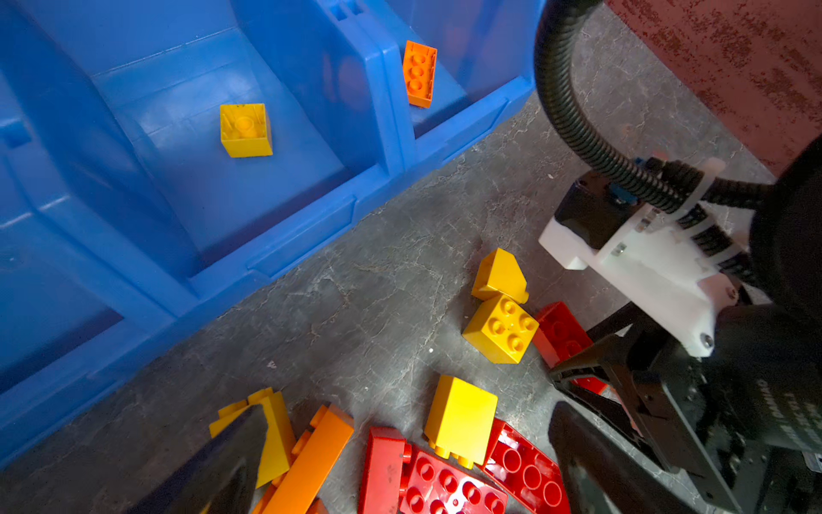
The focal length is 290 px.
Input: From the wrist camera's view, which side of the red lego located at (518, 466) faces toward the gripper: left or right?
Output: Left.
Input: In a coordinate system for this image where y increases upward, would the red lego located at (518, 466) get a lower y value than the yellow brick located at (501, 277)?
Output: Yes.
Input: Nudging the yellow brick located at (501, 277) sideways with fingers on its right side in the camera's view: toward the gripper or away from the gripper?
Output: Toward the gripper.
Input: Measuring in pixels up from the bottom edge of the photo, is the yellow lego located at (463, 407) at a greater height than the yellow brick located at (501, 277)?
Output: No.
